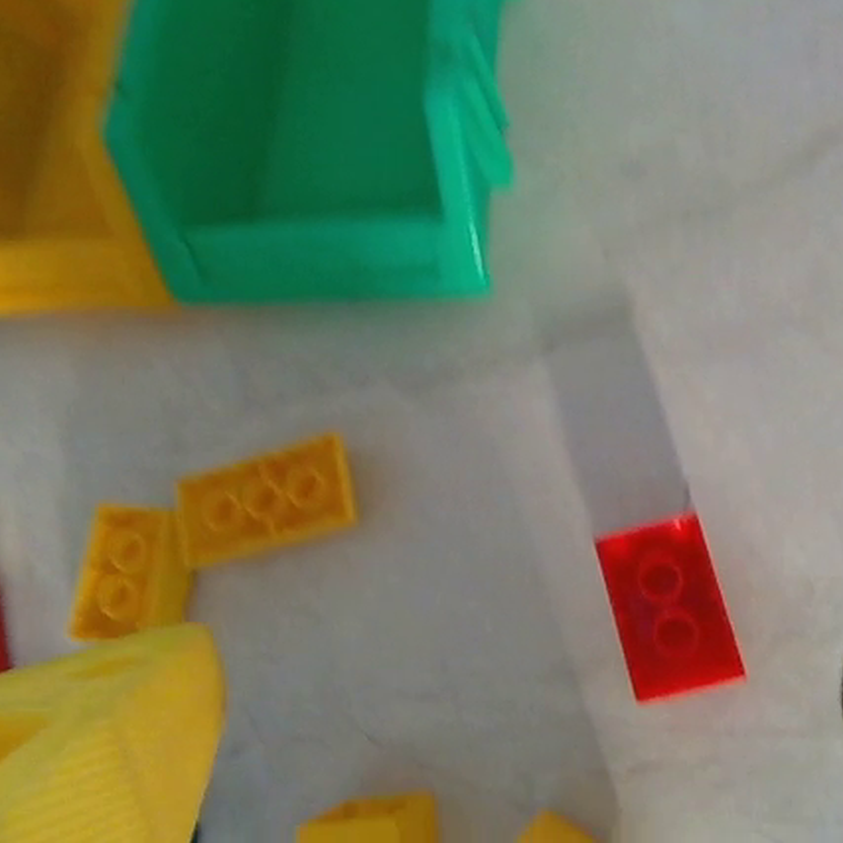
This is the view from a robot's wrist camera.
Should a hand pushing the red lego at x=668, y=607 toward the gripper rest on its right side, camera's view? yes
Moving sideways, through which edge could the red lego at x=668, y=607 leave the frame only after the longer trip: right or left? left
